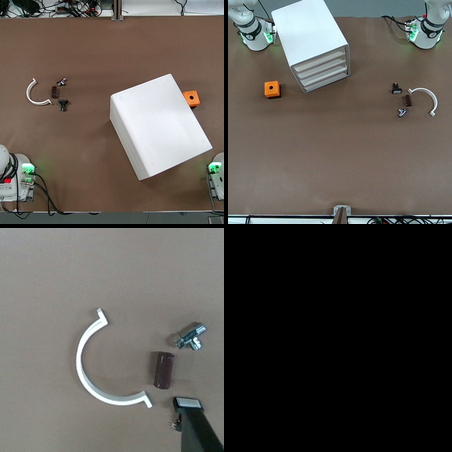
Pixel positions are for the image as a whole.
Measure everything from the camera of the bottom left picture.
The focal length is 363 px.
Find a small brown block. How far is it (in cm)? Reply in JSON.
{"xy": [163, 367], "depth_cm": 63.9}
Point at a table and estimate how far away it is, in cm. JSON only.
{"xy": [74, 427], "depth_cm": 67.9}
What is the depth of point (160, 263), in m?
0.643
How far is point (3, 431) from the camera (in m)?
0.678
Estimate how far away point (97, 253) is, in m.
0.640
